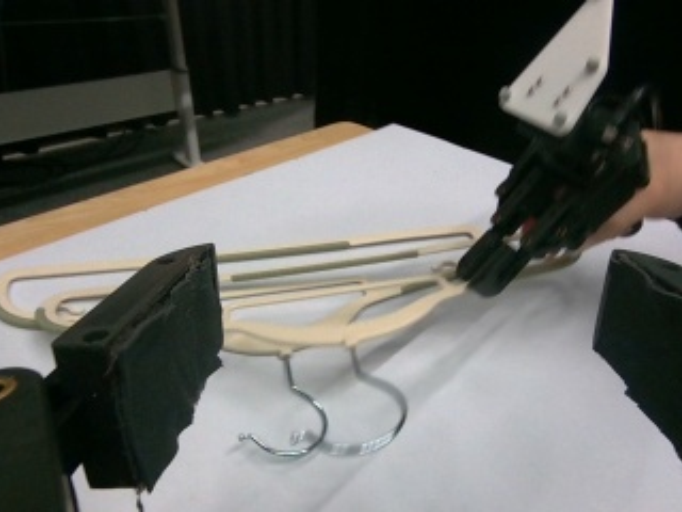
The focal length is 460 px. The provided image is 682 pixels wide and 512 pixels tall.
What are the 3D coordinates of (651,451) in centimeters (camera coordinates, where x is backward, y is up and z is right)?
(-26.9, -11.9, 18.9)

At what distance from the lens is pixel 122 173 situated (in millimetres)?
1918

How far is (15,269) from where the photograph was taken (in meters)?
0.385

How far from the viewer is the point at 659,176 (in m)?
0.292

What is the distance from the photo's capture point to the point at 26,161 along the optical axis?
1.950m

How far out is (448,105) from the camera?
52.45 inches

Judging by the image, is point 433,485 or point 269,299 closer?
point 433,485

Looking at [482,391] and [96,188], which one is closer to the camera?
[482,391]

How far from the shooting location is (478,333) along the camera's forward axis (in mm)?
347

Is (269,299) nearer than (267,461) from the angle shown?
No

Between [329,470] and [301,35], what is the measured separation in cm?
273.8

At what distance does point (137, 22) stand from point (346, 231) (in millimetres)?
1946

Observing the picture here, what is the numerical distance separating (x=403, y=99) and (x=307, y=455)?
140.9cm

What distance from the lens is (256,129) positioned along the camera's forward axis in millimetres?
2391

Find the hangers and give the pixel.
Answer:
(342, 306)

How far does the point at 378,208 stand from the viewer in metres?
0.497

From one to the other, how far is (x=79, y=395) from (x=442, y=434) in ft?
0.808

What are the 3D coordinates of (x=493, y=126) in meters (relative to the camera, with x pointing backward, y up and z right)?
(-1.204, 0.341, 0.404)

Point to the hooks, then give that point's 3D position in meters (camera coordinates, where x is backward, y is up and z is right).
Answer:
(327, 425), at (-0.276, -0.101, -0.008)
